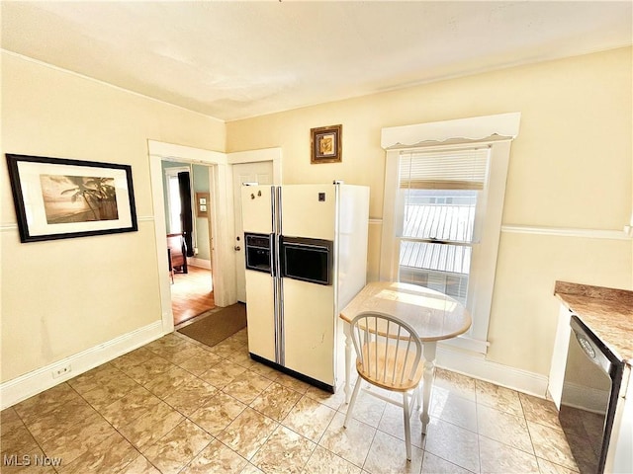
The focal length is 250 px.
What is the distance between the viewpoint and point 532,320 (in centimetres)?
205

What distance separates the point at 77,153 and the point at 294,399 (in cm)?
274

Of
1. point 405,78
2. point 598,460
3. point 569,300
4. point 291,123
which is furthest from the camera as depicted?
point 291,123

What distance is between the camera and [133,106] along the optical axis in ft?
8.18

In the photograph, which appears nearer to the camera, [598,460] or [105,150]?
[598,460]

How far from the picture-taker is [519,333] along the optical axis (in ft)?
6.89

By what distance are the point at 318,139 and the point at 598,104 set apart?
7.03 feet

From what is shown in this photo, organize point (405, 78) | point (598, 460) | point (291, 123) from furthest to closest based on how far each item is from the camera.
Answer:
point (291, 123) > point (405, 78) > point (598, 460)

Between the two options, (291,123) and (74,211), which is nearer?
(74,211)

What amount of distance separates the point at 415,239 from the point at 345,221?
0.81 metres

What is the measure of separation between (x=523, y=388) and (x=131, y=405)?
3.16 meters

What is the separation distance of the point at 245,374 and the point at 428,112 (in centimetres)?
285

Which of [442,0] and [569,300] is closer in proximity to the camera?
[442,0]

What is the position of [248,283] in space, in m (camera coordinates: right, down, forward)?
(-0.64, 0.44, 2.40)

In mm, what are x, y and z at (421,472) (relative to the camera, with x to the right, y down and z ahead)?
(615, 1378, 1489)

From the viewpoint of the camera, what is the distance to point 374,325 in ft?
5.52

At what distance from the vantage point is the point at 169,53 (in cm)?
180

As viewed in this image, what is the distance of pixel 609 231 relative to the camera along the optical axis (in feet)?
5.76

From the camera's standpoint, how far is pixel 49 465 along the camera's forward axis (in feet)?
5.00

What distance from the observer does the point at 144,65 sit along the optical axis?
1.97 m

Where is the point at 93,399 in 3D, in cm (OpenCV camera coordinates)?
(-177, 129, 202)

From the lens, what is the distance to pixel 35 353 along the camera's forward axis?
2.06 metres

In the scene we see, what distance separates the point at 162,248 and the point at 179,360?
1.21 metres
